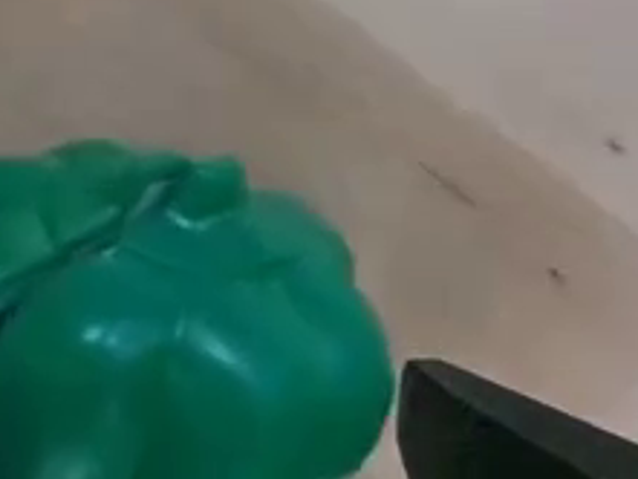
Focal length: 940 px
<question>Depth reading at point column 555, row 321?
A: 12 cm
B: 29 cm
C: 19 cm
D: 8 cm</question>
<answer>A</answer>
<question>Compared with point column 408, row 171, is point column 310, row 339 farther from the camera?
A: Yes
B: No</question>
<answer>B</answer>
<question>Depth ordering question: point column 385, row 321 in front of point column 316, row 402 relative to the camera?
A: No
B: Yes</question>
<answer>A</answer>
